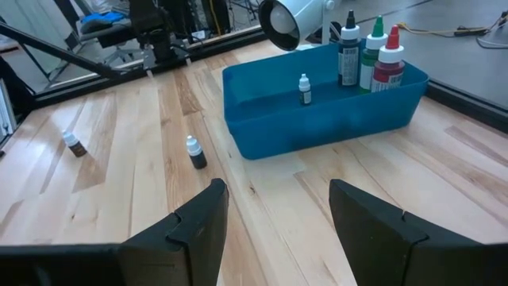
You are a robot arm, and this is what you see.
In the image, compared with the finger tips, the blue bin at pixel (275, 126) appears higher.
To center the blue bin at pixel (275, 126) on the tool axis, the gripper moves 0.015 m to the right and 0.034 m down.
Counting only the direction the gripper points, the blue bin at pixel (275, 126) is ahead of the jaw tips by 0.203 m.
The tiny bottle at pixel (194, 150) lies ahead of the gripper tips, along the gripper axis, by 0.217 m.
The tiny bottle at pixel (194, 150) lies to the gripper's left.
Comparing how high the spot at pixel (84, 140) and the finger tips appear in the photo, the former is higher.
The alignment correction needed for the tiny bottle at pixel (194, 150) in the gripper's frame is 0.089 m to the left and 0.070 m down.
